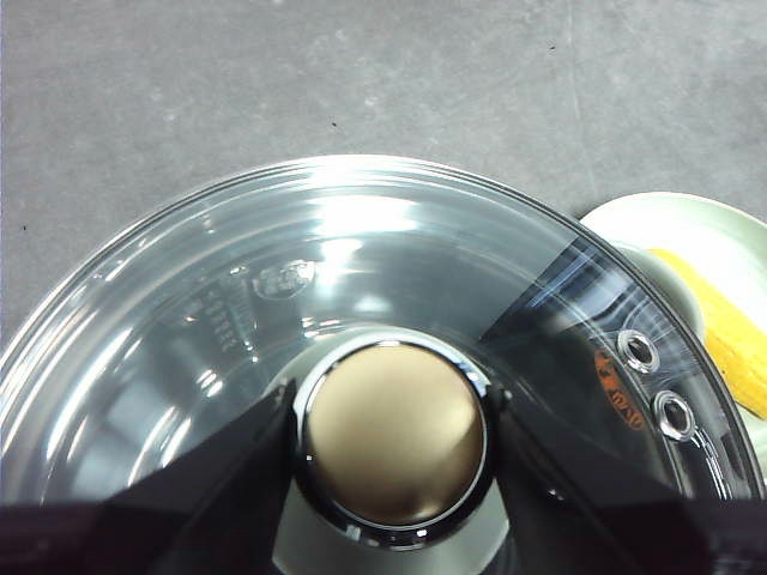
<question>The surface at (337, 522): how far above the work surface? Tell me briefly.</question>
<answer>It's 19.0 centimeters up.</answer>
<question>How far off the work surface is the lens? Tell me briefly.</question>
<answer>The camera is at 31.2 centimeters.</answer>
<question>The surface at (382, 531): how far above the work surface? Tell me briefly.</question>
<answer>Its height is 19.1 centimeters.</answer>
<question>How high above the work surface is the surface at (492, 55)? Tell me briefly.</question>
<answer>It's 0.0 centimeters up.</answer>
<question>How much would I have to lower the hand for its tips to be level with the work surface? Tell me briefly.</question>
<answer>The drop is 18.4 centimeters.</answer>
